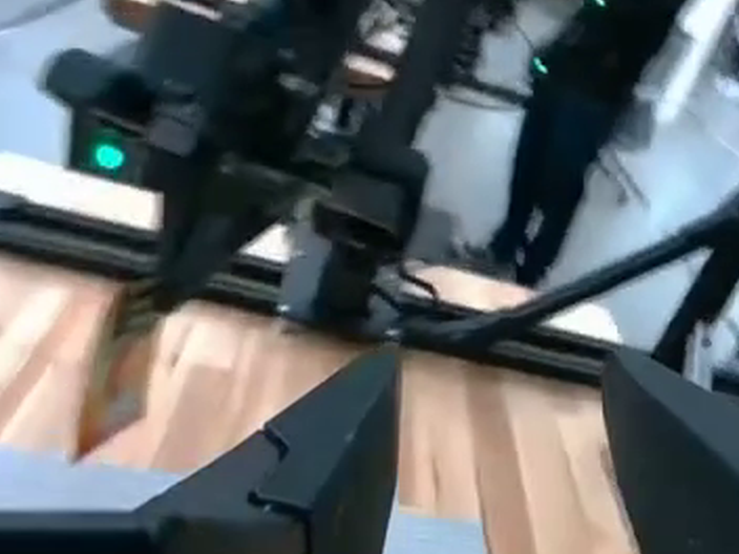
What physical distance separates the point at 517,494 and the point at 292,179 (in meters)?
0.364

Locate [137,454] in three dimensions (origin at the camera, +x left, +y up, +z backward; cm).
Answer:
(16.4, -12.7, -51.4)

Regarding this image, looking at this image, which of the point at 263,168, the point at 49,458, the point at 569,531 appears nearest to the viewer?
the point at 263,168

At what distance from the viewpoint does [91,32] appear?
12.418 feet

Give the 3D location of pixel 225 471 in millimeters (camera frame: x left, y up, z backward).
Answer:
(13, -19, -68)

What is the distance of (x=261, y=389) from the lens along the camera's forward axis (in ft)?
1.969

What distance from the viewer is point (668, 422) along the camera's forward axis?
79 millimetres

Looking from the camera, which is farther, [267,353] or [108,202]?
[108,202]

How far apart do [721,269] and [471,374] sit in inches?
10.82

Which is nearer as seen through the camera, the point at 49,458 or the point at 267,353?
the point at 49,458

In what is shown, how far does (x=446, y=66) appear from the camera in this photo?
1.938 feet

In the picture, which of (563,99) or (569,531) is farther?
(563,99)

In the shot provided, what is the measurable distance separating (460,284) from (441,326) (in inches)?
4.39

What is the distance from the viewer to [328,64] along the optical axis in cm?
32.8

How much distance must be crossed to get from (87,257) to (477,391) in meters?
0.393

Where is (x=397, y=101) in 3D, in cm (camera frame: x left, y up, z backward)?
(-2.7, 15.7, -60.5)

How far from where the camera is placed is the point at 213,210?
1.101 feet

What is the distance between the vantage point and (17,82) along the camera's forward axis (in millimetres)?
3054

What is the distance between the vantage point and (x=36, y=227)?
68.7 cm

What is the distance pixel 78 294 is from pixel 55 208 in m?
0.120

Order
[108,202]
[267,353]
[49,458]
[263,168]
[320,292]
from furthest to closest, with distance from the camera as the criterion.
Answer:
[108,202], [320,292], [267,353], [49,458], [263,168]

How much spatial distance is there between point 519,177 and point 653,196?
1.661m

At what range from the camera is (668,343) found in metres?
0.702
